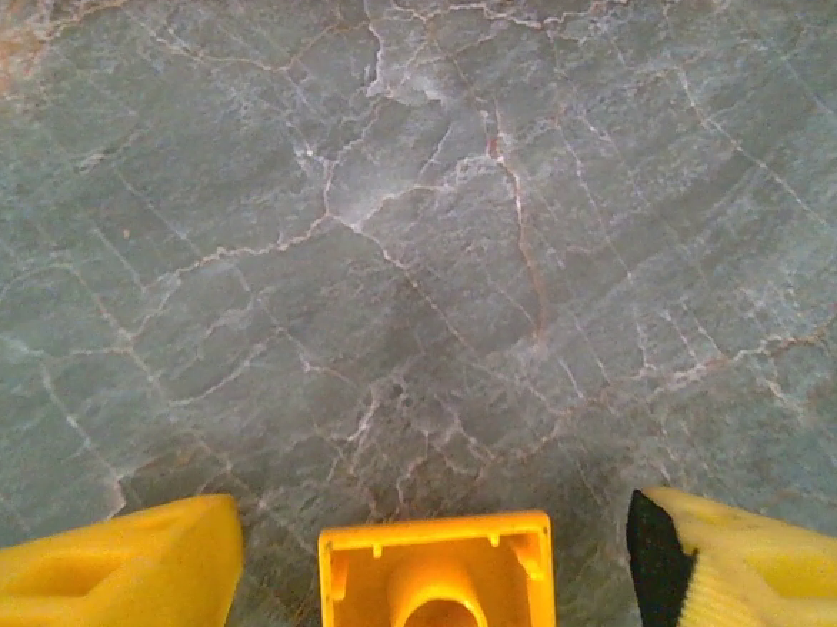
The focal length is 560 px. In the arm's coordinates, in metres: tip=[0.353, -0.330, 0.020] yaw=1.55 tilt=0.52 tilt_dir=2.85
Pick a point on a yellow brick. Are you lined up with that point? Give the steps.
Yellow brick: pixel (436, 602)
Spot straight below the gripper: (428, 519)
Gap right in the image ≈ 0.000 m
Gap up in the image ≈ -0.009 m
Image right, in the arm's axes = (cos(yaw), sin(yaw)) = (cos(1.55), sin(1.55)) = (0.021, 1.000)
Image up, in the arm's axes = (-sin(yaw), cos(yaw)) = (-1.000, 0.021)
Move = gap right × image right + gap up × image up = 0.000 × (0.021, 1.000) + (-0.009) × (-1.000, 0.021) = (0.009, 0.000) m
Target = tip + move = (0.353, -0.330) + (0.009, 0.000) = (0.362, -0.330) m
Length of the move = √(0.009² + 0.000²) = 0.009 m
Lined up (within 0.02 m)? 0.009 < 0.02, so yes
